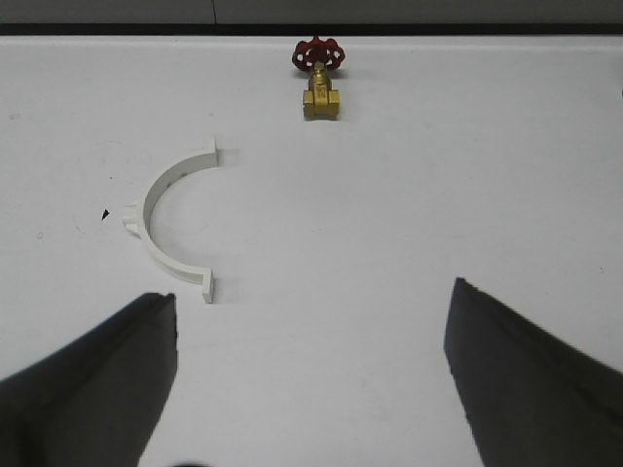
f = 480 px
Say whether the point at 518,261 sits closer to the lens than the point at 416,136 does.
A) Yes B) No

A)

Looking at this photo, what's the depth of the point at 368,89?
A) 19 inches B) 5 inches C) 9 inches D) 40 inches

A)

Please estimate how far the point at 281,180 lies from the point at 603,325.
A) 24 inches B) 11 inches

B)

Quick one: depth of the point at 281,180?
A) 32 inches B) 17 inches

B)

